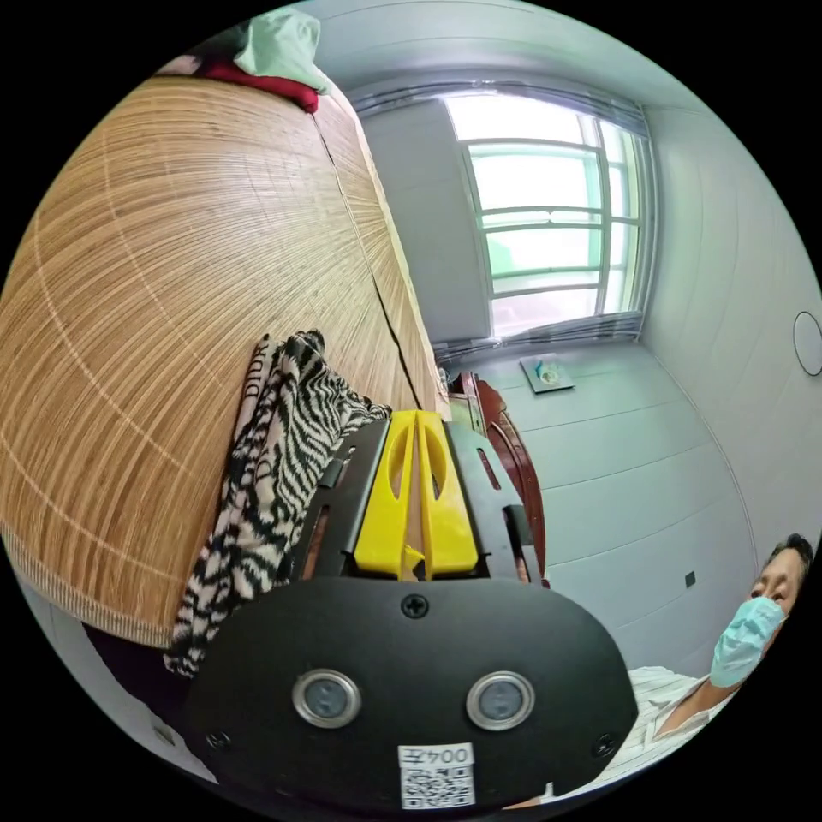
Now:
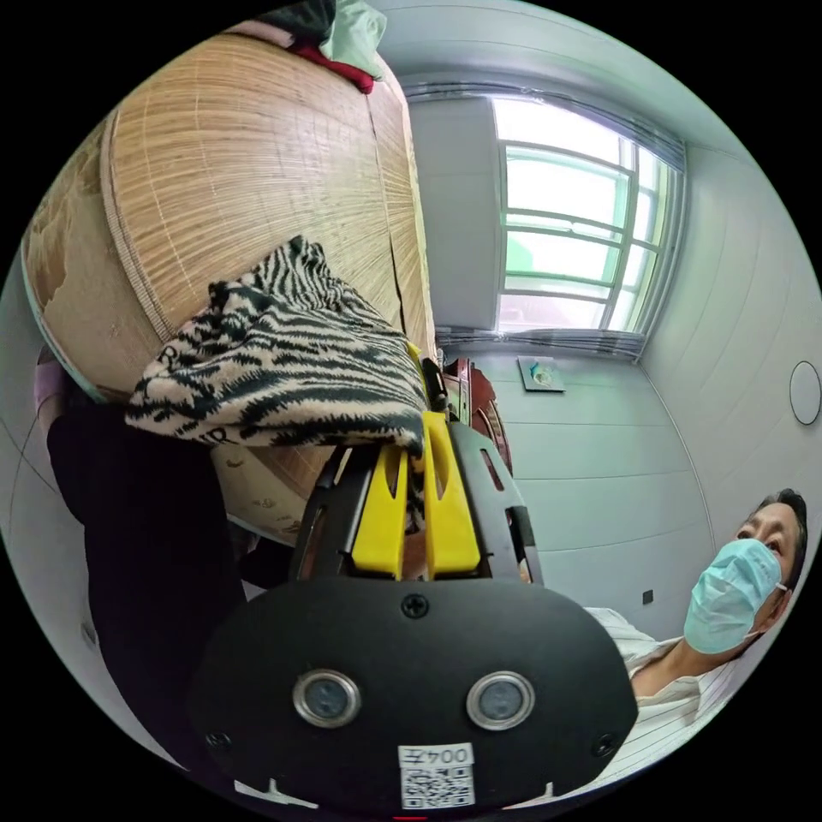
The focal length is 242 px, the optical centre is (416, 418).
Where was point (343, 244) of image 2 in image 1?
[323, 317]
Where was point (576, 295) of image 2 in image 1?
[566, 286]
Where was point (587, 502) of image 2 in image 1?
[616, 498]
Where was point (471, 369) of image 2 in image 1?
[476, 382]
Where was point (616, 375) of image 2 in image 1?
[620, 358]
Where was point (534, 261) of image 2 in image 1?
[516, 258]
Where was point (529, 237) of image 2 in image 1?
[509, 236]
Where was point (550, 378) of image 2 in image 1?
[557, 376]
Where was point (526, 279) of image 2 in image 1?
[513, 279]
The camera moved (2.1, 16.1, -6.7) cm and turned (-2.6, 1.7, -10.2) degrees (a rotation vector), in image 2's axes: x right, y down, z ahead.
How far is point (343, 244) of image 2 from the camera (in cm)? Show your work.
In image 1: (323, 317)
Lens distortion: too large to triangulate
Depth by eye ≈ 43.3 cm
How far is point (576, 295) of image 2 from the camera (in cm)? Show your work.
In image 1: (566, 286)
Lens distortion: too large to triangulate
Depth by eye ≈ 233.4 cm
